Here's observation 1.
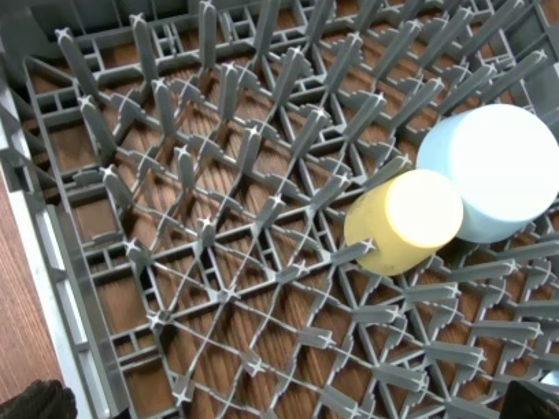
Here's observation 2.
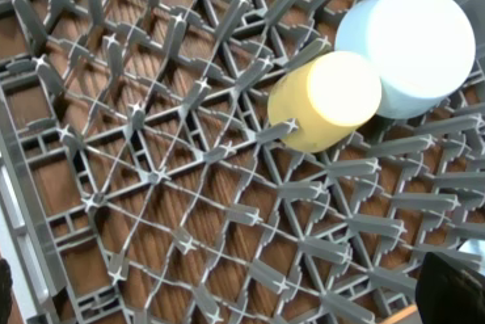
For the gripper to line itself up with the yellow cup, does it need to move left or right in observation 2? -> right
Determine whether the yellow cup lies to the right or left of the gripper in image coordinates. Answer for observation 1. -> right
